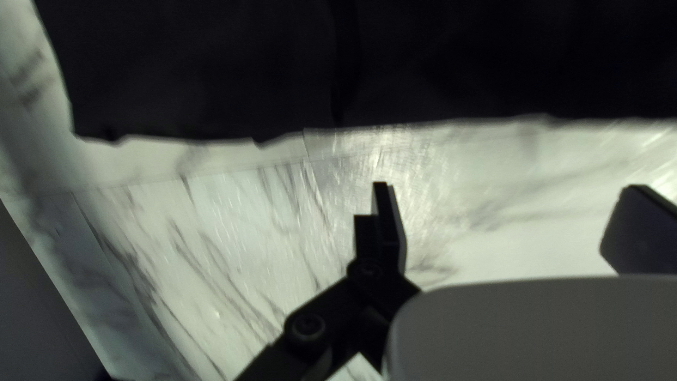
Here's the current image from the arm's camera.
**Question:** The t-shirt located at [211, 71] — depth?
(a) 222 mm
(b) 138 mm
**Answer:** a

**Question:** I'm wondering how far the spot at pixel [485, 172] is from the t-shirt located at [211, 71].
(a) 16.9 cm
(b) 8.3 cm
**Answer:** a

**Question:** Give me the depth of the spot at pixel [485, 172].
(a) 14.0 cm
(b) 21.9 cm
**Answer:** b

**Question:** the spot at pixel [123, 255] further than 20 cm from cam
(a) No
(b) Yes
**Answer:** b

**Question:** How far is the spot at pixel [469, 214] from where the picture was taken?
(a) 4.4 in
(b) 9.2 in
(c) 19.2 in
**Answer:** b

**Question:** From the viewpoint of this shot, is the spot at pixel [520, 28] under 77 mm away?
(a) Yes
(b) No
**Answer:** b

